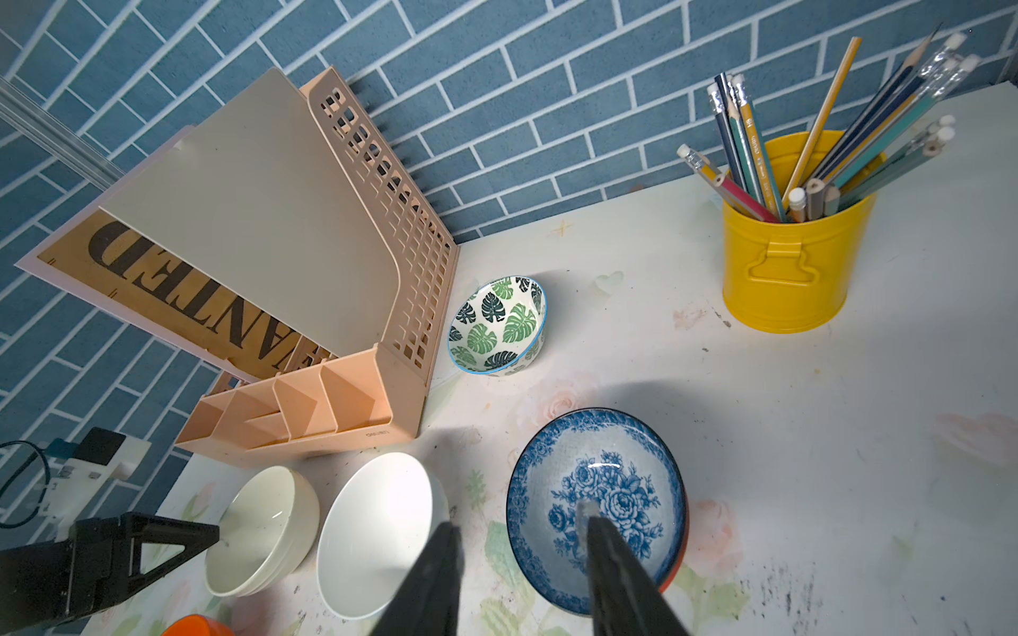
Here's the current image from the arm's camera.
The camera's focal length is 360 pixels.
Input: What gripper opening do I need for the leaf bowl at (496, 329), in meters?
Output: 0.108
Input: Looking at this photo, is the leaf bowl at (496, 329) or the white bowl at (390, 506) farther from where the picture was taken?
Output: leaf bowl
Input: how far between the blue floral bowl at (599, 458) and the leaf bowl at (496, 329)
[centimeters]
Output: 21.2
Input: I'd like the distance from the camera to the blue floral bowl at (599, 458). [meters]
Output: 0.282
